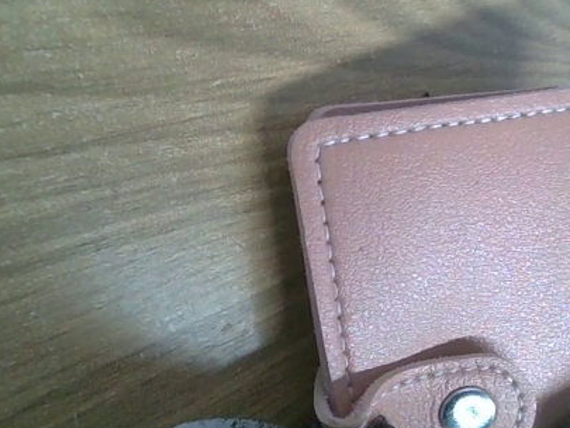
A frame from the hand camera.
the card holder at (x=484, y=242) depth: 0.088 metres
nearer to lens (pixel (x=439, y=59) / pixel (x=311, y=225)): pixel (x=311, y=225)
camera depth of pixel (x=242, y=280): 0.084 metres
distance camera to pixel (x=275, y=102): 0.085 metres
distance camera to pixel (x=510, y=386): 0.090 metres
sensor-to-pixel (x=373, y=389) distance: 0.084 metres
